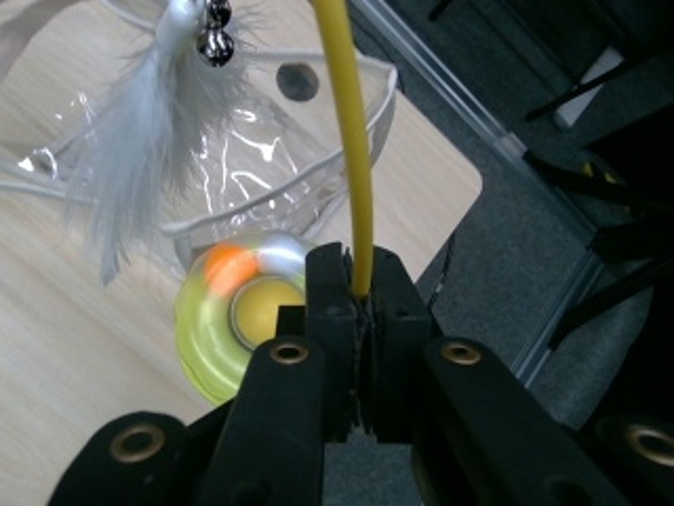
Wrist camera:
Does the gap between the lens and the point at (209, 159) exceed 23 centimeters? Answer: yes
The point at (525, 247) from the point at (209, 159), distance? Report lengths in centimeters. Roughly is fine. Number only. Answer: 112
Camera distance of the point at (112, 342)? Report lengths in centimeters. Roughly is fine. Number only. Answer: 41
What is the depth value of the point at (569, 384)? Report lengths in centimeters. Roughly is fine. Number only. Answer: 135
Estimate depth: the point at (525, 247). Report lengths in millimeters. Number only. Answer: 1352
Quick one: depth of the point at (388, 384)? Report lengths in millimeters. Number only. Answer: 81
